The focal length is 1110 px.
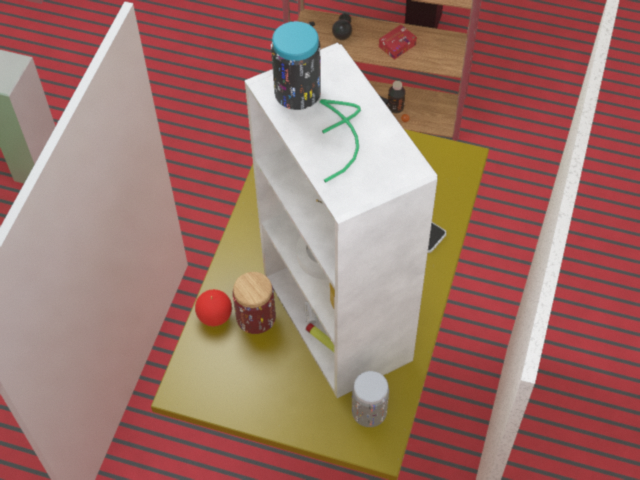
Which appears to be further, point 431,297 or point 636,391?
point 636,391

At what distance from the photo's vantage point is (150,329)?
3.273m

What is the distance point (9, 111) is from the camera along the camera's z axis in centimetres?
332.7

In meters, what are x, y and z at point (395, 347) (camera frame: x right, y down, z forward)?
(0.148, 0.210, 2.173)

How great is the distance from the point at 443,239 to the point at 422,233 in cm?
57.9

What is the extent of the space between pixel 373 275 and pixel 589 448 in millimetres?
1523

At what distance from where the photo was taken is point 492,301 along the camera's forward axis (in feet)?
11.182

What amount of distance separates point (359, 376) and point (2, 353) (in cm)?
76.1

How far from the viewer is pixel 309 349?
227.6cm

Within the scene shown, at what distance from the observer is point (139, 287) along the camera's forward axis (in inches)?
121.20

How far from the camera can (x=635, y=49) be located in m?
3.961

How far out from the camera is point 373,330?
6.760 feet

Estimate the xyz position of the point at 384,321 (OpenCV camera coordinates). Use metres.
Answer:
(0.119, 0.151, 2.053)

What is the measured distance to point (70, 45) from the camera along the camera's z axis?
13.119ft

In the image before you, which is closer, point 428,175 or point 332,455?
point 428,175

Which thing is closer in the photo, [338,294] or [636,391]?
[338,294]

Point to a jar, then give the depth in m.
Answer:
[370,399], 2.092 m

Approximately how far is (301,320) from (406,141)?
64.6cm
